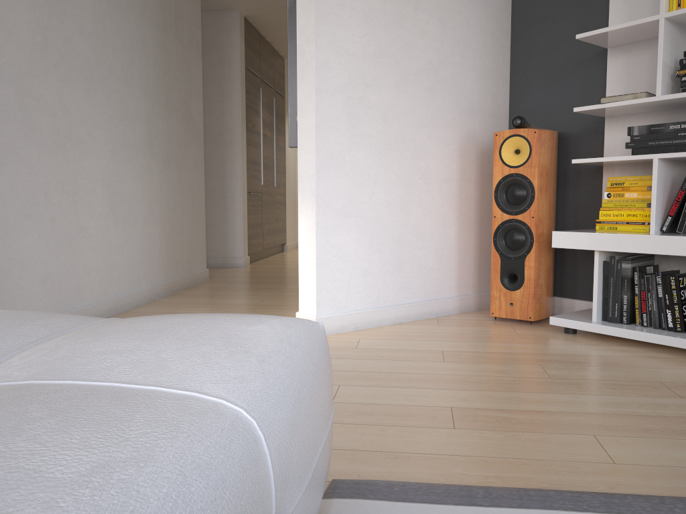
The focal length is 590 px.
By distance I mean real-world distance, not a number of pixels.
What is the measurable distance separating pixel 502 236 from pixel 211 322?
7.98 ft

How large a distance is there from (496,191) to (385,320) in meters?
0.90

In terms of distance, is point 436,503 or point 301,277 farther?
point 301,277

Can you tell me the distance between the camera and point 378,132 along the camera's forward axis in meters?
2.99

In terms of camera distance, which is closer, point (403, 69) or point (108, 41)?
point (403, 69)

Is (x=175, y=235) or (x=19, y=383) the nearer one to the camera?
(x=19, y=383)

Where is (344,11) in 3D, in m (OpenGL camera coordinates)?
(0.01, 1.16, -2.81)

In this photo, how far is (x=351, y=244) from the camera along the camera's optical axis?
9.62ft

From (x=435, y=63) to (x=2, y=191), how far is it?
2194 millimetres

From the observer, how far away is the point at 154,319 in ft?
3.29

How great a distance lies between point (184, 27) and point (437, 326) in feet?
9.74

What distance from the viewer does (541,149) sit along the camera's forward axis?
3.01 metres

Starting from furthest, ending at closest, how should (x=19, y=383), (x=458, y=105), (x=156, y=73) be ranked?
(x=156, y=73) → (x=458, y=105) → (x=19, y=383)

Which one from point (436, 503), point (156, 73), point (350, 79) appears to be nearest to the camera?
point (436, 503)

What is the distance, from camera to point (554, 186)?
3149 mm

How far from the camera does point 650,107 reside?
2787mm

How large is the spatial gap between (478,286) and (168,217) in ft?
7.12

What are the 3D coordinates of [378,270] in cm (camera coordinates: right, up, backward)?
(18, -7, -305)

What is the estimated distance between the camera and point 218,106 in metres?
5.85

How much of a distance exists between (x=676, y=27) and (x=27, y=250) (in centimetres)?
306

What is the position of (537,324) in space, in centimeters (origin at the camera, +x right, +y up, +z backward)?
(102, -36, -311)

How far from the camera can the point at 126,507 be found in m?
0.44

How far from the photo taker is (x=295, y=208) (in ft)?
27.5
